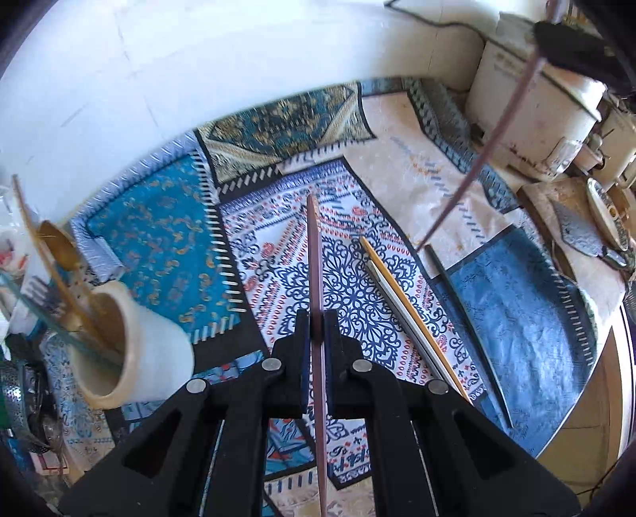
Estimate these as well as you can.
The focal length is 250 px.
1. The spot at pixel (262,58) or the spot at pixel (322,144): which one is nearer the camera?
spot at pixel (262,58)
2. Who is nearer to the camera, the spot at pixel (205,372) or the spot at pixel (436,240)?
spot at pixel (205,372)
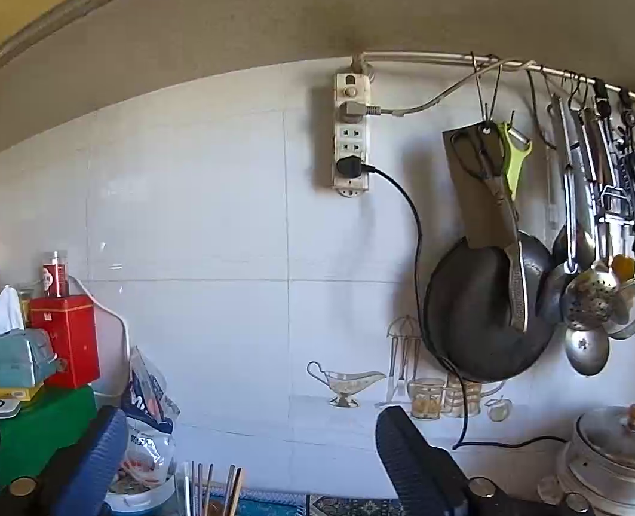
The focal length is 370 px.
3. The spot at pixel (512,294) or the spot at pixel (300,51): which one is nearer the camera?
spot at pixel (512,294)
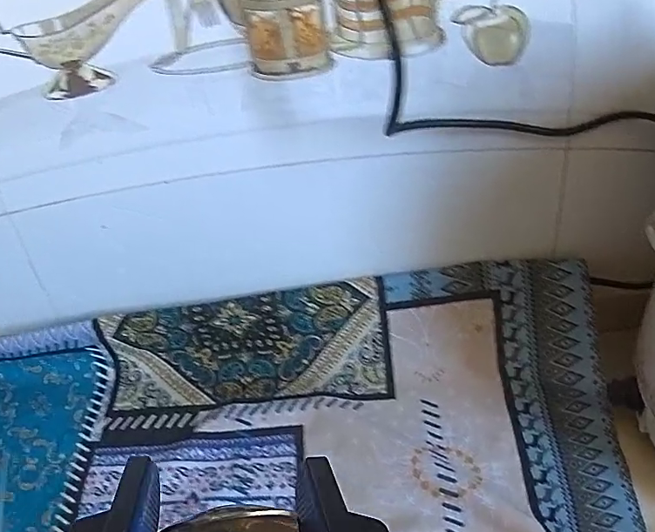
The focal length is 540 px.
4. The spot at pixel (146,124) or the spot at pixel (20,306): which one is nearer the camera?
spot at pixel (146,124)
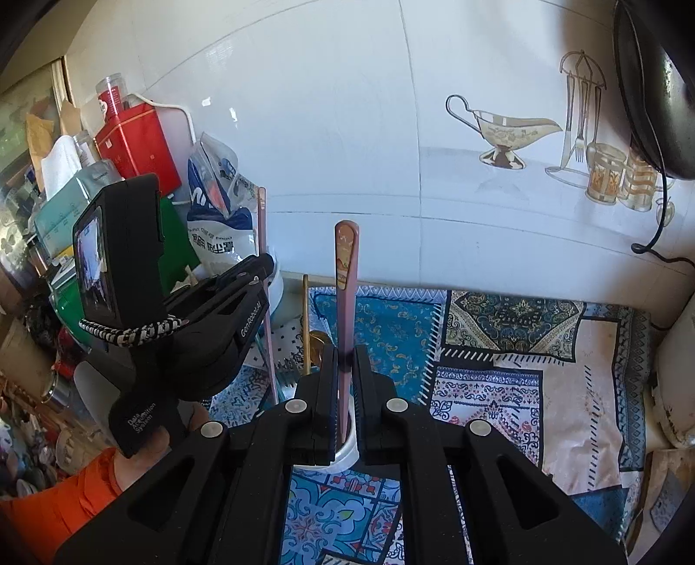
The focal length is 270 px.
5. The spot at pixel (354,461) or the spot at pixel (200,221): which one is nearer the camera?
spot at pixel (354,461)
